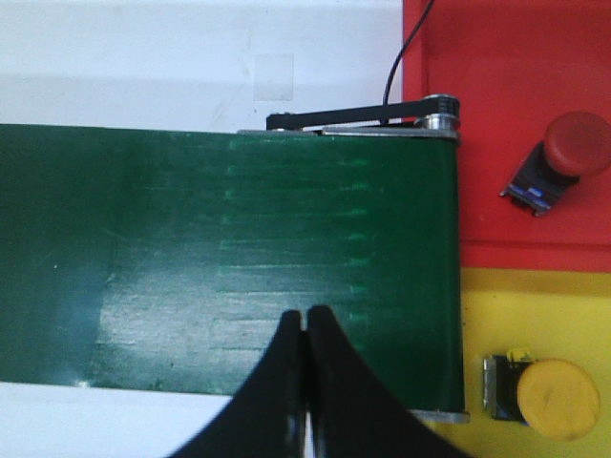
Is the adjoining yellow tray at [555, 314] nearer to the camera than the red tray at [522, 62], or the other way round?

The adjoining yellow tray

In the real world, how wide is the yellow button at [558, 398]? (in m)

Approximately 0.038 meters

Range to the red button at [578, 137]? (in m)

Approximately 0.253 meters

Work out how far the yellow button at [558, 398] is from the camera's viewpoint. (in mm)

Approximately 224 millimeters

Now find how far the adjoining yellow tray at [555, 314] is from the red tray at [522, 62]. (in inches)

Approximately 7.3 inches

